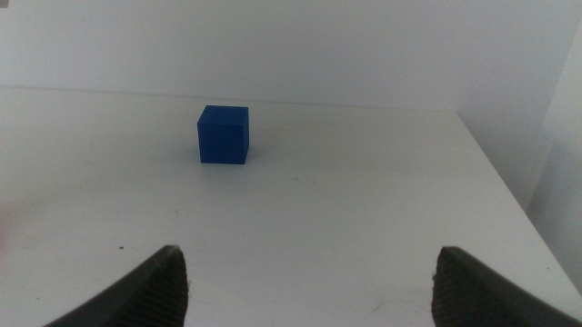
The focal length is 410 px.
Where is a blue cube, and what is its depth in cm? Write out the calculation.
Pixel: (223, 122)
Opposite edges: (223, 106), (223, 163)
Apparent size = 163 - 106 = 57 px
Real size ~ 6.7 cm
Distance = focal length * real size / apparent size = 410 * 6.7 / 57 = 48.2 cm
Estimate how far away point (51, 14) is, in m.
0.609
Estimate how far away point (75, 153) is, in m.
0.480
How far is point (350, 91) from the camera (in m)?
0.633
